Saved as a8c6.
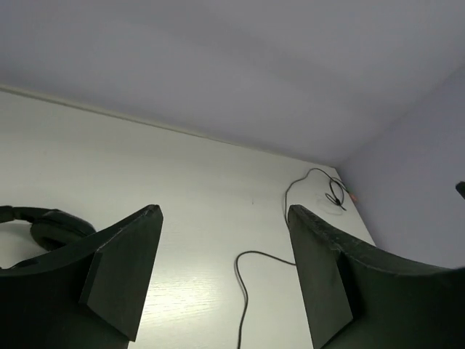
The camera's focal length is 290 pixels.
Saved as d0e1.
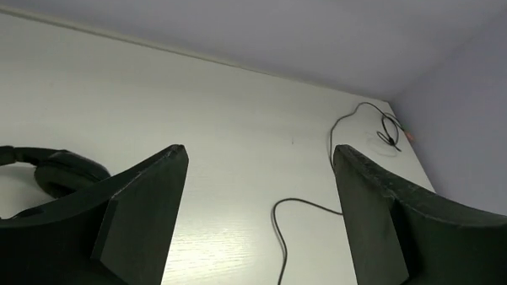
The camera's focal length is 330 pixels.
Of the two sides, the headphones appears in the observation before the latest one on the left.
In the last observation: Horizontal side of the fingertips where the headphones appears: left
